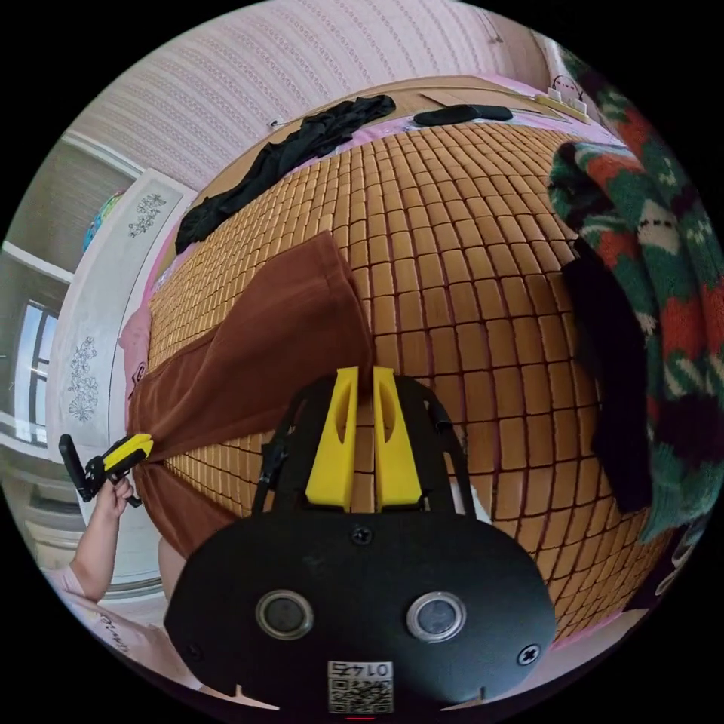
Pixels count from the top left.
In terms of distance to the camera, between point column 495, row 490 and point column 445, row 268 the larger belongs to point column 445, row 268.
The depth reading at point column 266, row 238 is 26.2 cm.
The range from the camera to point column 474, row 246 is 14.5 cm.
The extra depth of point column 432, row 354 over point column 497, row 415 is 2.5 cm.
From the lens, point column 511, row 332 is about 12.4 cm away.
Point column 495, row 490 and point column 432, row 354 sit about 10.3 cm from each other.
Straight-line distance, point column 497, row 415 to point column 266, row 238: 35.3 cm.
